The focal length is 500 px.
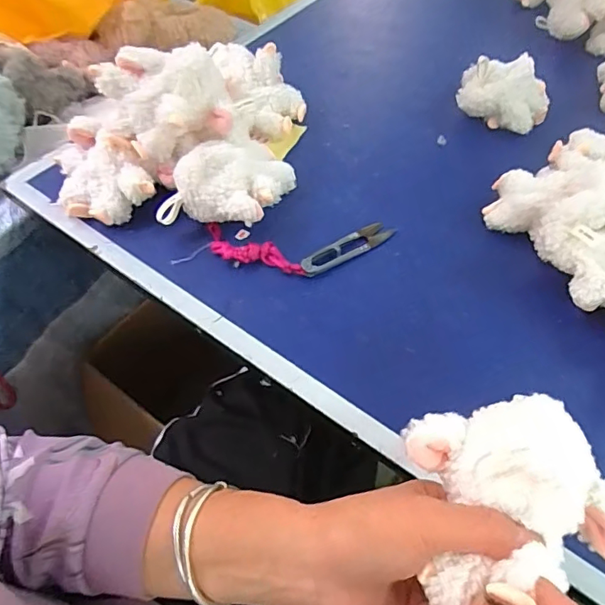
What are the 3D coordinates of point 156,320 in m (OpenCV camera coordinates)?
(-0.225, 0.028, 0.782)

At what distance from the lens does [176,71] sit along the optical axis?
459 millimetres

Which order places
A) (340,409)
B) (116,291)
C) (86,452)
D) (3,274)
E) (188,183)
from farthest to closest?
(116,291), (3,274), (188,183), (340,409), (86,452)

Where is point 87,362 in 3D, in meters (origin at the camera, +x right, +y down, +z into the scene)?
(-0.298, 0.083, 0.703)

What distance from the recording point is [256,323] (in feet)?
1.411

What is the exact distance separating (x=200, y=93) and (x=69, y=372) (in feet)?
1.380

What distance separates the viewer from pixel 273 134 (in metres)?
0.558

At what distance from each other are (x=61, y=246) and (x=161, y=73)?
24.1cm

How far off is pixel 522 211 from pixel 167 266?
1.092ft

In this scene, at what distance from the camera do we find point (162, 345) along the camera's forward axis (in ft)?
2.601

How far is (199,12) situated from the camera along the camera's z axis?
65.3 centimetres

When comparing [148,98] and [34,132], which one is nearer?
[148,98]

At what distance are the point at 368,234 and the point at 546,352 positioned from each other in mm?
190

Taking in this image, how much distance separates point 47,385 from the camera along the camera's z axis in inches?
25.80

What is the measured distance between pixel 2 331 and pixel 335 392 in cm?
40.4

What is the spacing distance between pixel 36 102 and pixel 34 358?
0.303 meters

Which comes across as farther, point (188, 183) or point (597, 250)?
point (188, 183)

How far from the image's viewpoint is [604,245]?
15.67 inches

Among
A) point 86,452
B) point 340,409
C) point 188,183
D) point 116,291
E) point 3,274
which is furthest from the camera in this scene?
point 116,291

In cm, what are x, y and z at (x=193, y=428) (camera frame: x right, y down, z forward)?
(-11.5, 13.4, 53.6)

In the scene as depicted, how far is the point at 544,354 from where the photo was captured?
0.416 meters

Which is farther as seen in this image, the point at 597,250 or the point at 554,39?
the point at 554,39

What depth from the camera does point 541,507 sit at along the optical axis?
24.7cm
